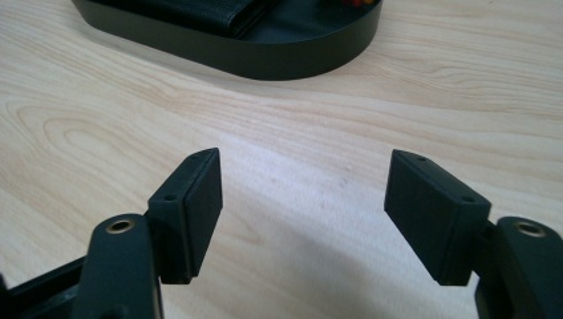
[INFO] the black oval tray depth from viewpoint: 22.0 cm
